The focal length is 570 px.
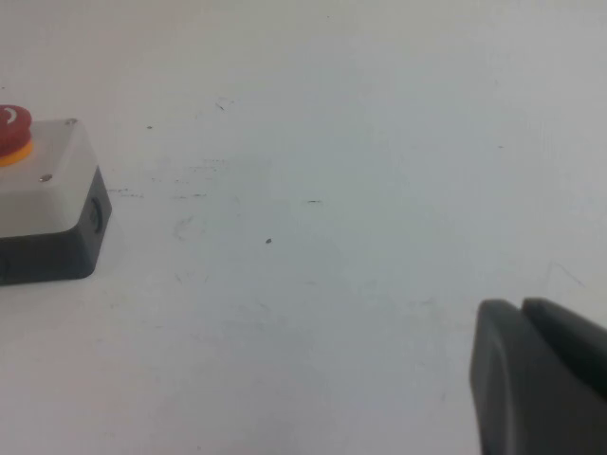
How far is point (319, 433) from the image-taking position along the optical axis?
246 millimetres

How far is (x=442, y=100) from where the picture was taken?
46.4cm

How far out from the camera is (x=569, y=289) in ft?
0.982

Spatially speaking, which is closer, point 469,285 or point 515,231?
point 469,285

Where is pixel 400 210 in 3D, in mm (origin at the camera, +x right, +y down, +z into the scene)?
(66, -14, 359)

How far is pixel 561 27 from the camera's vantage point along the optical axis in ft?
1.837

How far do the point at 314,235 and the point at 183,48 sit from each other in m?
0.328

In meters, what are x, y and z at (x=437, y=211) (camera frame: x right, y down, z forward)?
(0.088, -0.014, 0.356)

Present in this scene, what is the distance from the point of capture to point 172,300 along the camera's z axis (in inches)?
12.30

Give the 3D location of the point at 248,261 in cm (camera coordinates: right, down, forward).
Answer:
(-2.7, 1.6, 33.3)

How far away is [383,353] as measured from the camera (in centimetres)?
27.6

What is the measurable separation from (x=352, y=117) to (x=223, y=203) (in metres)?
0.140

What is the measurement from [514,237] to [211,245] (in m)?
0.177

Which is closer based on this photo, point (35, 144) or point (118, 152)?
point (35, 144)

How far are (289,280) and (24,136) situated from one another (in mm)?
159

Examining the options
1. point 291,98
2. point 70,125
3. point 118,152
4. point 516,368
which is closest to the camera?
point 516,368

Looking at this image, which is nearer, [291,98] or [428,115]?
[428,115]

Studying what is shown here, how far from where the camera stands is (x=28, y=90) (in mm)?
533

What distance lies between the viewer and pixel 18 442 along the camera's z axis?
253mm

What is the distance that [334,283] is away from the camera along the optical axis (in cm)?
31.4

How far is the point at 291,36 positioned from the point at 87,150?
0.317 meters

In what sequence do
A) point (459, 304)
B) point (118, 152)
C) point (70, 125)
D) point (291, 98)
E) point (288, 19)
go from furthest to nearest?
point (288, 19)
point (291, 98)
point (118, 152)
point (70, 125)
point (459, 304)

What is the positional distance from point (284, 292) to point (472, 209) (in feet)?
0.434
